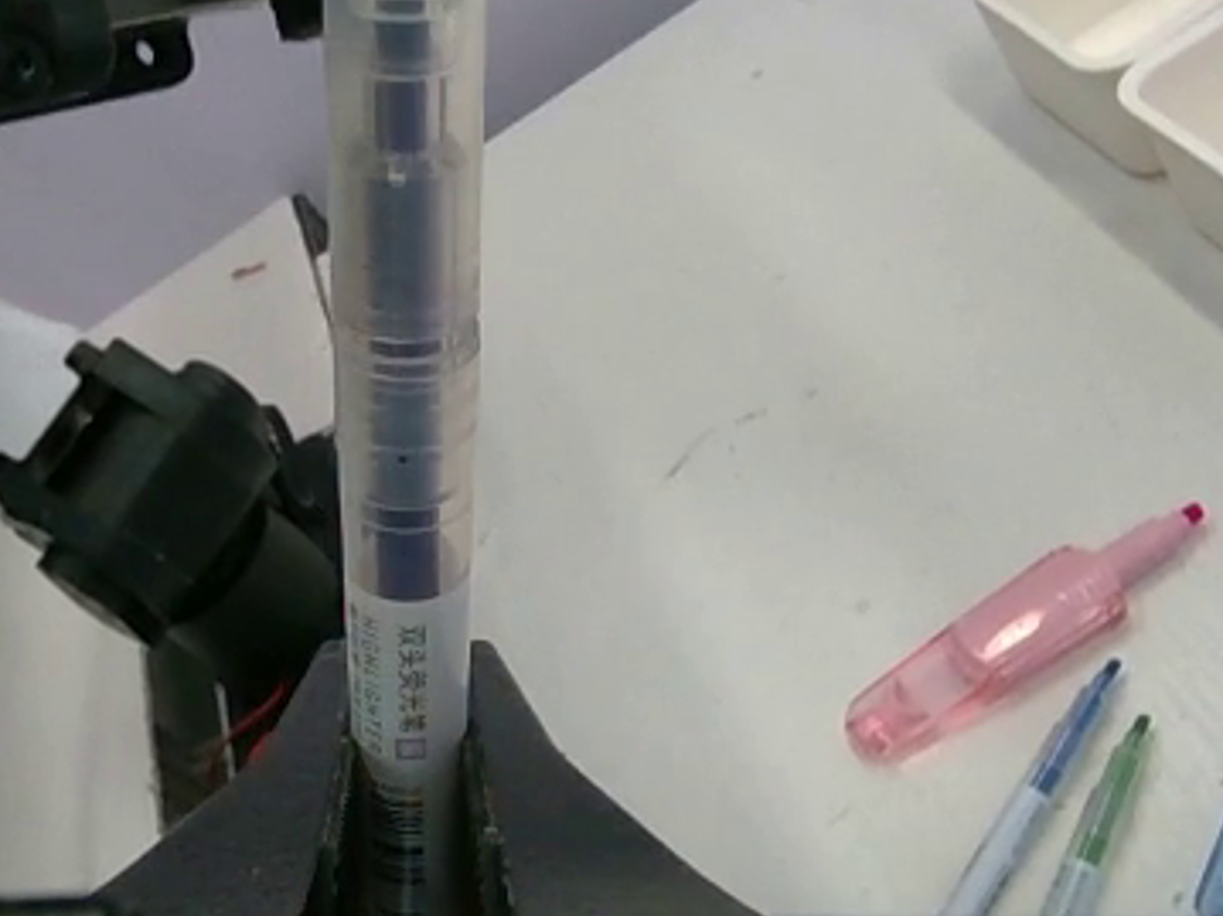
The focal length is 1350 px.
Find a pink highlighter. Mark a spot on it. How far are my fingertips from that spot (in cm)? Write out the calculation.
Where the fingertips would meet: pixel (416, 642), depth ≈ 14.9 cm
Pink highlighter: pixel (1064, 597), depth ≈ 37.4 cm
Forward = object depth - fingertip depth = 37.4 - 14.9 = 22.5 cm
Right of the fingertips ≈ 18.0 cm
Down from the fingertips ≈ 1.5 cm
Distance = √(forward² + right² + down²) = √(22.5² + 18.0² + 1.5²) = 28.9 cm
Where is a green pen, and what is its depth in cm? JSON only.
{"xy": [1078, 883], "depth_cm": 33.4}
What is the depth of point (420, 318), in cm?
8.4
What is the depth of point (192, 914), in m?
0.077
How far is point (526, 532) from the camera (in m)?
0.515
